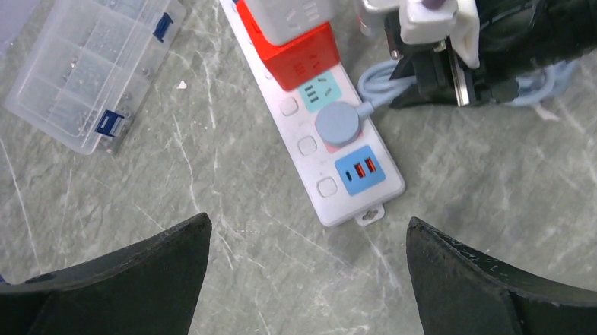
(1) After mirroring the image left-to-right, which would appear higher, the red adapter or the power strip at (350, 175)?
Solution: The red adapter.
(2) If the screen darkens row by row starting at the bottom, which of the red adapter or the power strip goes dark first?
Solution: The power strip.
